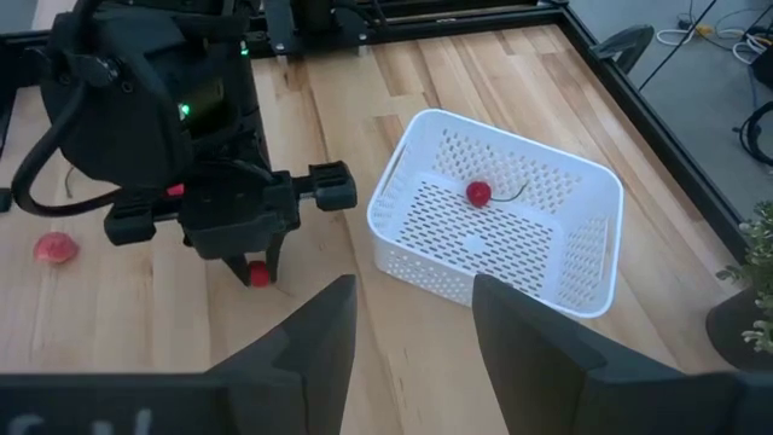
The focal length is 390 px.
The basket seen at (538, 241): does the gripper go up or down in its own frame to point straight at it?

down

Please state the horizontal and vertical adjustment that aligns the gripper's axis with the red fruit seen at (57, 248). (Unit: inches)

left by 11.8 inches, down by 3.5 inches

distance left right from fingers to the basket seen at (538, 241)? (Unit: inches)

right by 5.7 inches

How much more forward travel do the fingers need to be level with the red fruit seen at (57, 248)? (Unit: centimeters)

21.8 centimeters

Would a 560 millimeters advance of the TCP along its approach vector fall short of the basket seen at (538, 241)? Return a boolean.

false

